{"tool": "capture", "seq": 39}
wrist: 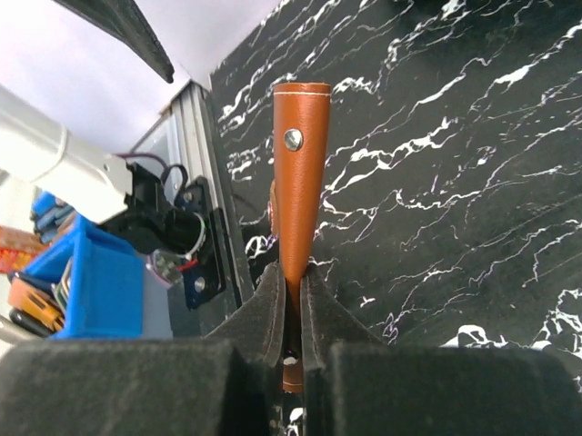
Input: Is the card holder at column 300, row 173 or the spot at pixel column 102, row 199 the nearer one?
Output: The card holder at column 300, row 173
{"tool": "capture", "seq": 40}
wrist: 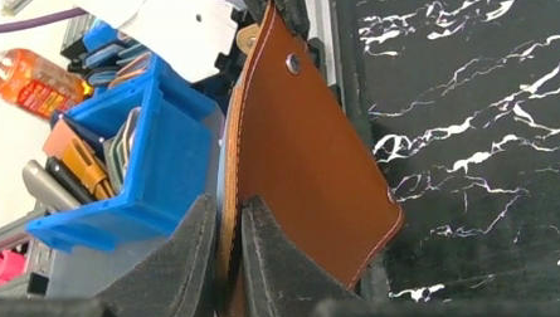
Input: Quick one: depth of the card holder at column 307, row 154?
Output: 18.3 cm
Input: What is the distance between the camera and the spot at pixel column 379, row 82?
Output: 54.0 cm
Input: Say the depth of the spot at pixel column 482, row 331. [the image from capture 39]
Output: 30.1 cm
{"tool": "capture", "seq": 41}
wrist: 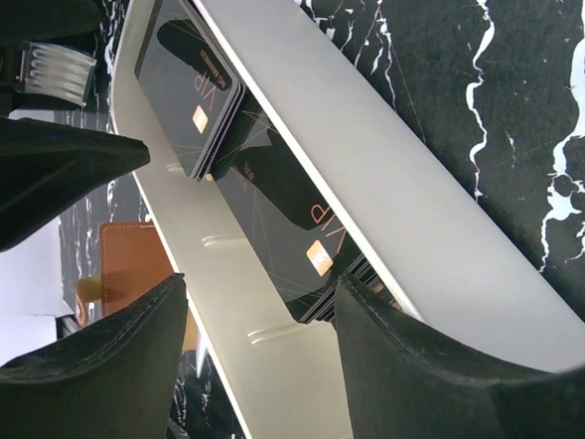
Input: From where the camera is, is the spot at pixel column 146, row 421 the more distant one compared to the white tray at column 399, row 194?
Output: No
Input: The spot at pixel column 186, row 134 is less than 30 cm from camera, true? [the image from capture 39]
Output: No
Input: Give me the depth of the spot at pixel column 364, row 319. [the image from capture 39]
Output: 36.7 cm
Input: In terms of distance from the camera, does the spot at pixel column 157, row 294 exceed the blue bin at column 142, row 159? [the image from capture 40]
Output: No
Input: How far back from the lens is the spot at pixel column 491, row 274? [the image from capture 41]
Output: 14.0 cm
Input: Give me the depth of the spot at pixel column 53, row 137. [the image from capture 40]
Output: 66.0 cm
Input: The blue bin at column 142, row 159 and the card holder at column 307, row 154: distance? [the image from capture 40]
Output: 40.5 cm
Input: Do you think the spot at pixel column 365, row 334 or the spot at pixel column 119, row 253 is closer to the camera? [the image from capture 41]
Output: The spot at pixel column 365, row 334
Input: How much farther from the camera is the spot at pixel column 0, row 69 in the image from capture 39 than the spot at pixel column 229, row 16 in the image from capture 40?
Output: 15.2 cm
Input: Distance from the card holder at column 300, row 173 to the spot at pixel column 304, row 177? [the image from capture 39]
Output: 0.2 cm
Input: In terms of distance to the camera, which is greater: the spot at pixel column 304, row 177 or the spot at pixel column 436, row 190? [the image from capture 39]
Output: The spot at pixel column 436, row 190
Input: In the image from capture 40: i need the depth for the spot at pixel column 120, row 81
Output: 65.1 cm
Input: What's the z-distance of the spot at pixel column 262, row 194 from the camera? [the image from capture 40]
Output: 16.1 cm
